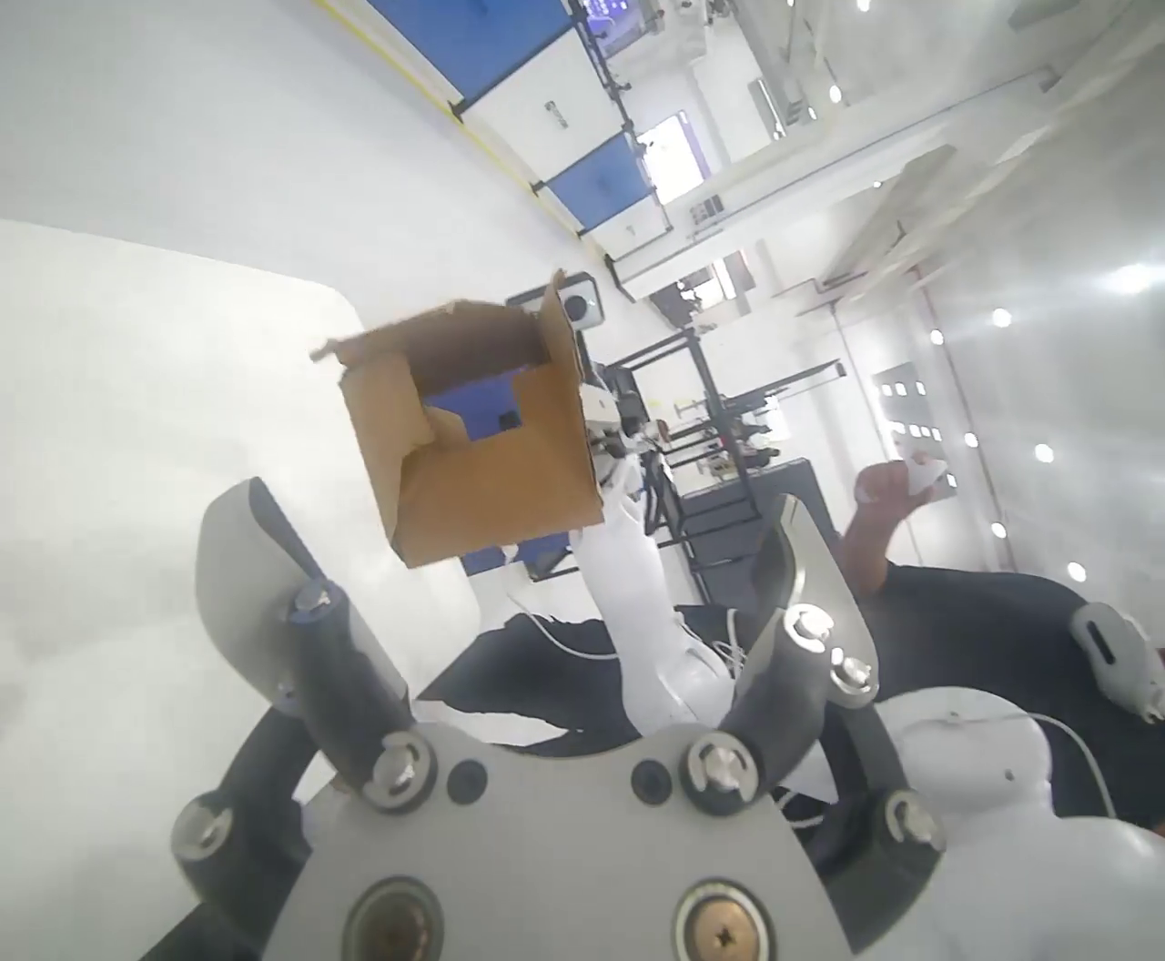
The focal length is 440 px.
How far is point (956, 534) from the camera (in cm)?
554.6
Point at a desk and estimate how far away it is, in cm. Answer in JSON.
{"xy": [136, 362], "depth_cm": 39.6}
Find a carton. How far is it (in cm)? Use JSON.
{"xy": [493, 482], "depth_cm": 16.2}
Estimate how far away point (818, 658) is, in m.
0.075
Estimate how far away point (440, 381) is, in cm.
17.1
